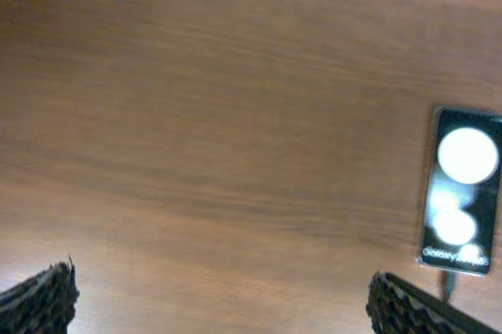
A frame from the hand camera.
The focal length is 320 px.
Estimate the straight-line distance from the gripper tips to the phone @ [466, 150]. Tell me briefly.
Distance from the fingertips to the phone: 13.6 inches.
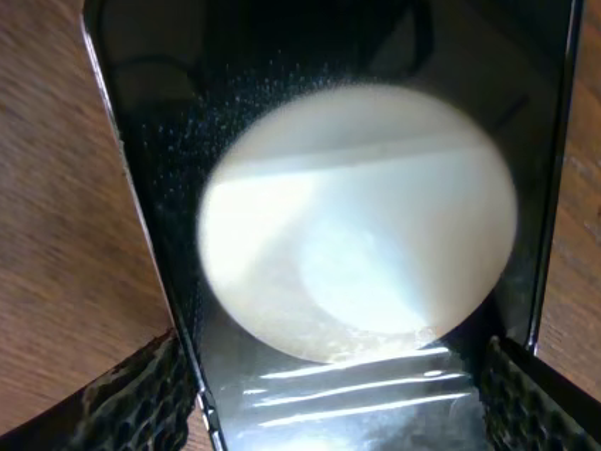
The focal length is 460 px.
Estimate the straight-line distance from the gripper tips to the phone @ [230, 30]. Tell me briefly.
Distance from the fingertips to the phone: 2.6 inches.
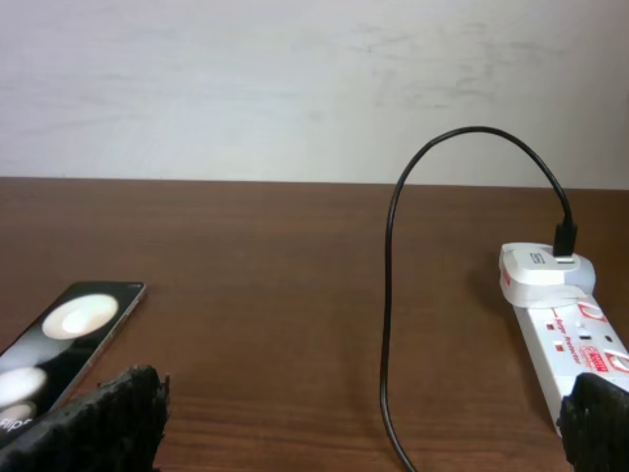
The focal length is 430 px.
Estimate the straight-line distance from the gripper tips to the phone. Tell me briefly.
Distance from the fingertips to the phone: 12.8 inches.
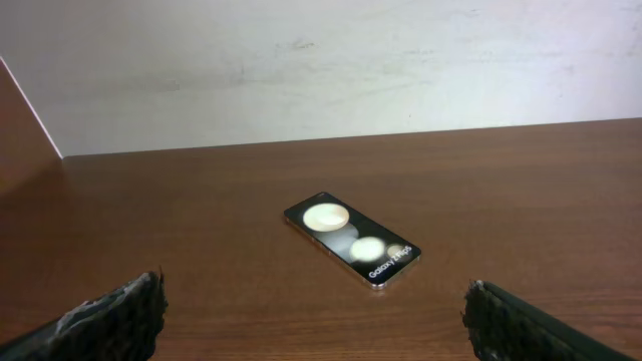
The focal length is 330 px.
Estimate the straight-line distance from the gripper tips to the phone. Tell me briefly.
Distance from the fingertips to the phone: 10.2 inches.
